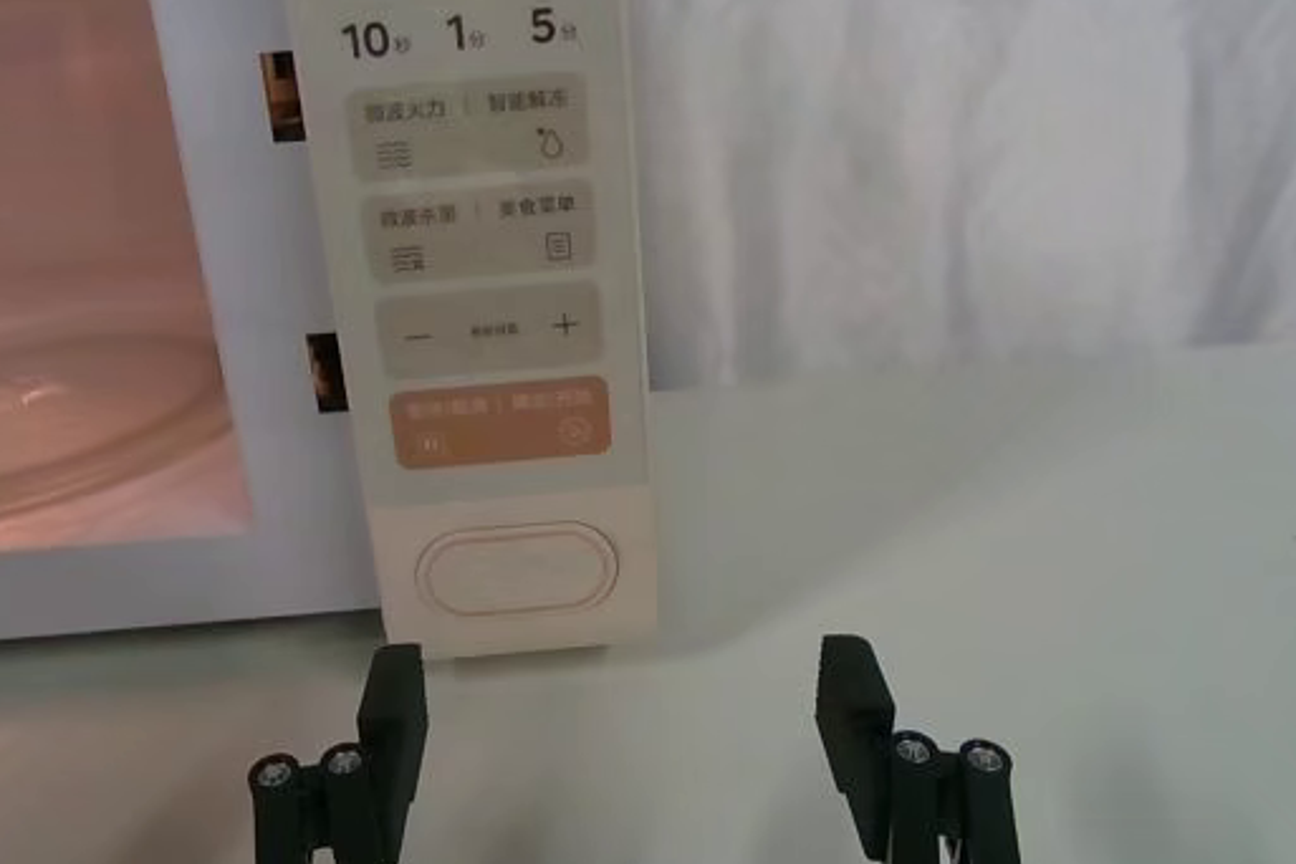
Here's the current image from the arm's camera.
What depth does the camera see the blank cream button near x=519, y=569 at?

28.3 cm

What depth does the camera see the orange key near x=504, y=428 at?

26.8 cm

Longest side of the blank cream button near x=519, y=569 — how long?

5.7 cm

